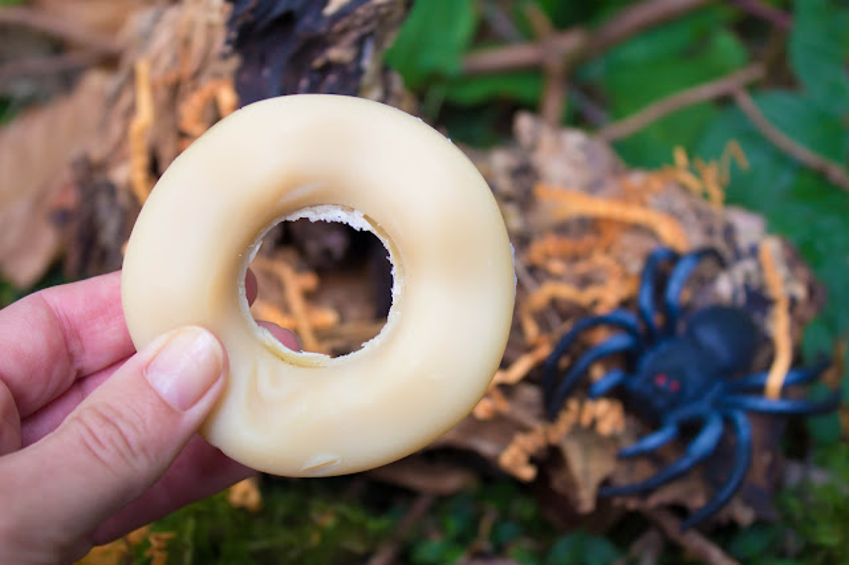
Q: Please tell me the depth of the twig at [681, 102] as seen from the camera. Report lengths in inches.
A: It's about 18.2 in away.
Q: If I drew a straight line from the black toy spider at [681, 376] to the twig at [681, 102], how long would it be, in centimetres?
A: Just about 14.1 cm.
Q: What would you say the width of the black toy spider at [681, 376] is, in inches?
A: I'd estimate 3.2 in.
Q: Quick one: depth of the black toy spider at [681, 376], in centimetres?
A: I'd estimate 37.6 cm.
